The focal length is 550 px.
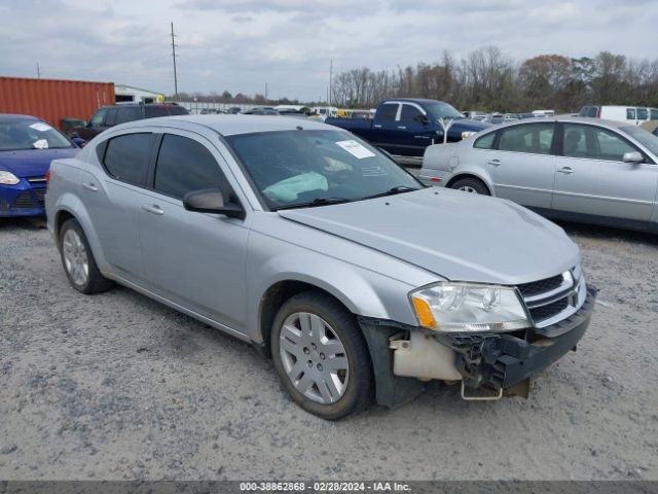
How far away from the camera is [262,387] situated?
3449 millimetres

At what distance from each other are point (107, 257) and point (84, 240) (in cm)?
41

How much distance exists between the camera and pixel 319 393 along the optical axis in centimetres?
310

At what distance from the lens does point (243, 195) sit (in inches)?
133

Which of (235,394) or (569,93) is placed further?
(569,93)

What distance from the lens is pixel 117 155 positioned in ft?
14.9

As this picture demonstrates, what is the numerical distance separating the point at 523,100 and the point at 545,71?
8.29 m

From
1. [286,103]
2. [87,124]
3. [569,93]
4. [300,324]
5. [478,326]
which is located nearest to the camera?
[478,326]

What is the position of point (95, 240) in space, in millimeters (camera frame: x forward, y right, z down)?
(4617, -1976, -56)

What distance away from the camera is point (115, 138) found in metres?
4.66

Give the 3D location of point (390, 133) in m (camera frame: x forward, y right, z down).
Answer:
(13.68, 1.53, -2.84)

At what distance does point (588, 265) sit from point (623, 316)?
155 centimetres

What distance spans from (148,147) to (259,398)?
7.03ft

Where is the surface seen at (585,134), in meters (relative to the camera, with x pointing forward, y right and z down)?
(7.14, 3.35, -1.47)

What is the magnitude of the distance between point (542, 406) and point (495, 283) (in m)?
1.11

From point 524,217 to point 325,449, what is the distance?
199cm

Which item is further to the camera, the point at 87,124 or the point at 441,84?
the point at 441,84

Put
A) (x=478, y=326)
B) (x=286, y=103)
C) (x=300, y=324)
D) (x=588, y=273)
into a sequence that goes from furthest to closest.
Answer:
(x=286, y=103) → (x=588, y=273) → (x=300, y=324) → (x=478, y=326)

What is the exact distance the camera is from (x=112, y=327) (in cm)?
434

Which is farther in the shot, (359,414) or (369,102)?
(369,102)

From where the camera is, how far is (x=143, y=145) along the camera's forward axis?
14.1ft

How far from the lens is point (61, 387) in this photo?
343 centimetres

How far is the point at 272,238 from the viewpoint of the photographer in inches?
124
